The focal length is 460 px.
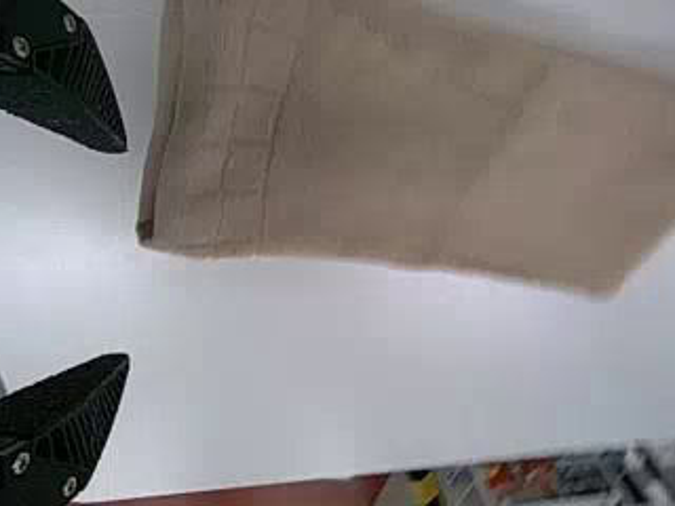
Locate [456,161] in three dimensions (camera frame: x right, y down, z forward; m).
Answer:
(0.083, -0.065, 0.330)

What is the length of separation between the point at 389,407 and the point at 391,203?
0.929ft

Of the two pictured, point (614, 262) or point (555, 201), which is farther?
point (614, 262)

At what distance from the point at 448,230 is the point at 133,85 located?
24.8cm

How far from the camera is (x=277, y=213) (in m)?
0.298

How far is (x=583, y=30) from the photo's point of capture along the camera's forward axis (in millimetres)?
294

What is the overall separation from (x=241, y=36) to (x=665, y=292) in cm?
49.2

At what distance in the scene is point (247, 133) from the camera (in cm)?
26.3

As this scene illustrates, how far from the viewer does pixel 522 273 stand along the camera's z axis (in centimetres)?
41.8

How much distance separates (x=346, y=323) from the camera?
0.418m

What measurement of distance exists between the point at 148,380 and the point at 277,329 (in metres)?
0.126

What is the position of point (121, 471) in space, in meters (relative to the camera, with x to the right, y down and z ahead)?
(-0.236, 0.238, 0.479)

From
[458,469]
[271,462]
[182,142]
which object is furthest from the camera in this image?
[458,469]

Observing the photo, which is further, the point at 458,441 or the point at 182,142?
the point at 458,441

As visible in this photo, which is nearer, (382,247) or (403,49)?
(403,49)

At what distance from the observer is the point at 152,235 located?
0.249 m

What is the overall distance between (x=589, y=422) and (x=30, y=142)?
2.400 ft

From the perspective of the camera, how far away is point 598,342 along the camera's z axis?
53.2cm

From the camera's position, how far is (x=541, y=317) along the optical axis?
1.565ft

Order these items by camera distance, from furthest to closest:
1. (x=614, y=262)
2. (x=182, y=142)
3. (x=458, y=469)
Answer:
(x=458, y=469), (x=614, y=262), (x=182, y=142)

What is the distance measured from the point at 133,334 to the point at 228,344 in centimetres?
8.0

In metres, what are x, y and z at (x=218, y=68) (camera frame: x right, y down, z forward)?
(-0.063, -0.098, 0.237)

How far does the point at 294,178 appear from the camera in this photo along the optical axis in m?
0.294
